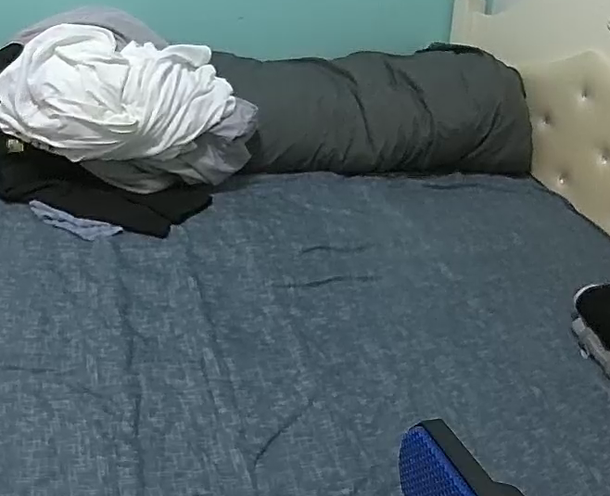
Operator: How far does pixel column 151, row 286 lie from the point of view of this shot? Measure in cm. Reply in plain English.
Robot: 76.2 cm or so.
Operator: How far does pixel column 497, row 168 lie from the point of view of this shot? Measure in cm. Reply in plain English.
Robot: 125.6 cm or so.
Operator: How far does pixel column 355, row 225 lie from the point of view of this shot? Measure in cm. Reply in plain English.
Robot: 101.7 cm or so.
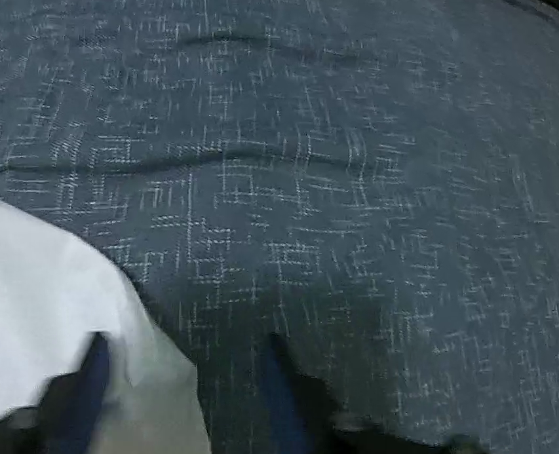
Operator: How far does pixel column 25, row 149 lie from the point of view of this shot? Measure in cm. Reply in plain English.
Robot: 15.0 cm or so.
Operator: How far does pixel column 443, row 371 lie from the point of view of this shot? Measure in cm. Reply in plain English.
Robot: 16.0 cm or so.
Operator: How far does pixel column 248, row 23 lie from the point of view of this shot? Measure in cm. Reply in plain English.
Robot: 22.5 cm or so.
